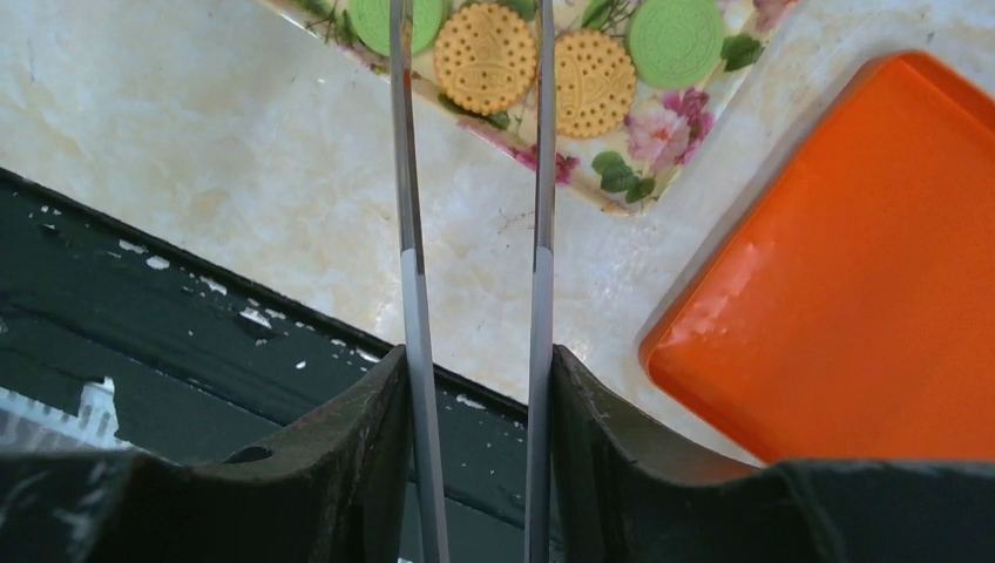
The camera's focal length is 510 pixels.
After turning the printed photo 360 degrees, which side of the black base rail at (176,352) is the orange cookie at (485,56) on, left or right? right
The gripper is over the black base rail at (176,352) and must go to the orange cookie at (485,56). Which way across the image should it move, left or right? right
If you cropped rows off the bottom of the photo one at a time, which of the black base rail at (176,352) or the orange cookie at (485,56) would disappear first? the black base rail
